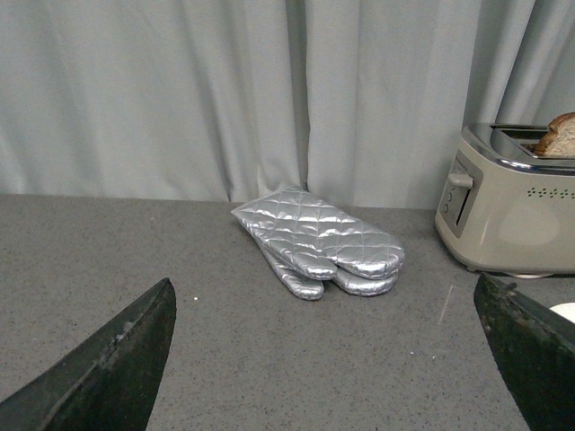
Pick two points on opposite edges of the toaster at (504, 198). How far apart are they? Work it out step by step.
True size ≈ 22.4 cm
Opposite edges: (504, 125), (504, 272)
Size in the image = 272 − 125 = 147 px
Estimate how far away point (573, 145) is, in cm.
46.0
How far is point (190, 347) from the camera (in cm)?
41.1
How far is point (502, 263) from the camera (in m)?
0.511
